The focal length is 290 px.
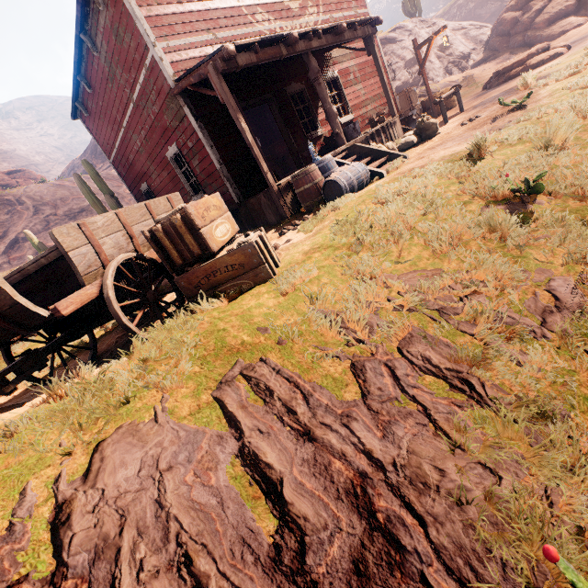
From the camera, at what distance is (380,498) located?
1.54 meters

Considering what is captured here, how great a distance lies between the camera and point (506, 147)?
4719 millimetres

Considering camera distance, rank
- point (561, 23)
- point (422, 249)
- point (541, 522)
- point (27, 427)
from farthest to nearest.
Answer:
1. point (561, 23)
2. point (422, 249)
3. point (27, 427)
4. point (541, 522)

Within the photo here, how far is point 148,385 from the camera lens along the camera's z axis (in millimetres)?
2021

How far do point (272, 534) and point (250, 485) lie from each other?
235 mm

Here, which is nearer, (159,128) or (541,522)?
(541,522)

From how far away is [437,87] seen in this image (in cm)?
2091

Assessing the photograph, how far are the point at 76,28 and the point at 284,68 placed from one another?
19.6ft

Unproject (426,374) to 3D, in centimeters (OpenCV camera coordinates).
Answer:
(94, 57, 207)

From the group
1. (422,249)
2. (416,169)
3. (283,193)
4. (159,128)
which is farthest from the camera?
(159,128)

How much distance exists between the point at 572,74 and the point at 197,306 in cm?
1072

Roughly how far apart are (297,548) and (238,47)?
8.05m

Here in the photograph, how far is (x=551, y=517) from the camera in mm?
1467

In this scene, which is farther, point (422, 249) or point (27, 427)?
point (422, 249)

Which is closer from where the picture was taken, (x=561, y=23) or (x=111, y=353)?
(x=111, y=353)

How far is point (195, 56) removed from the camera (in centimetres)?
768

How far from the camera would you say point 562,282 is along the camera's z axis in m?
2.42

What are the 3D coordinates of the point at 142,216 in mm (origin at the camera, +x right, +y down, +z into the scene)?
(-2127, -1092, 4137)

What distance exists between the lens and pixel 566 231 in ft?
9.17

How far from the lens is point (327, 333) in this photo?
2402 millimetres

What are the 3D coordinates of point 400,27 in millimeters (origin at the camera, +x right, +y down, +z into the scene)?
(9717, -24440, 26922)

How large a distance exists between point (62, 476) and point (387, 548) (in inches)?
66.3

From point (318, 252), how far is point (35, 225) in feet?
119
